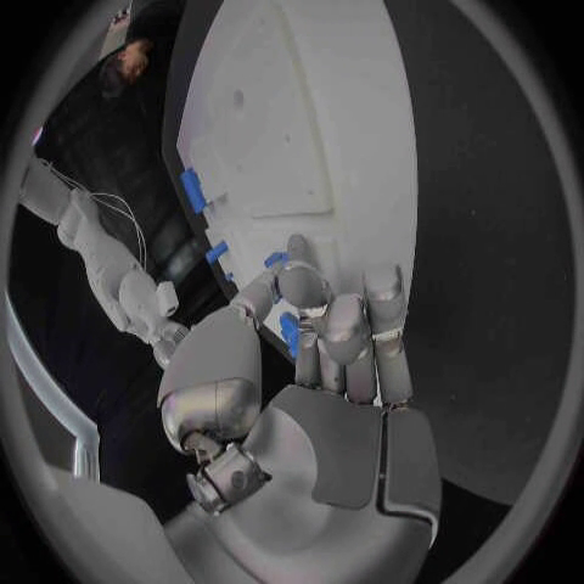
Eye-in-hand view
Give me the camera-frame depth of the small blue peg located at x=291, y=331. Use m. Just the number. 0.242
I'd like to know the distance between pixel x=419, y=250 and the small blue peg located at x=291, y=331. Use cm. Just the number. 19.3
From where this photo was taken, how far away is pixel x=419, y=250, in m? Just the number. 0.076
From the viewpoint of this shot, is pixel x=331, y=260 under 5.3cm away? no
